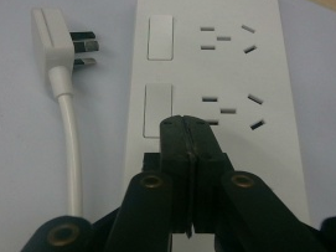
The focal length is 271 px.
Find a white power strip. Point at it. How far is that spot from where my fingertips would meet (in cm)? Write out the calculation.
Where the fingertips would meet: pixel (179, 138), depth ≈ 11.2 cm
White power strip: pixel (268, 67), depth ≈ 14.3 cm
Forward = object depth − fingertip depth = 14.3 − 11.2 = 3.1 cm
Right of the fingertips ≈ 5.0 cm
Down from the fingertips ≈ -3.6 cm
Total distance = √(forward² + right² + down²) = √(3.1² + 5.0² + (-3.6)²) = 6.9 cm
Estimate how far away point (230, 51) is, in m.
0.148
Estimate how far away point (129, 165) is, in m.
0.125
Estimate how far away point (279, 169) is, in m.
0.124
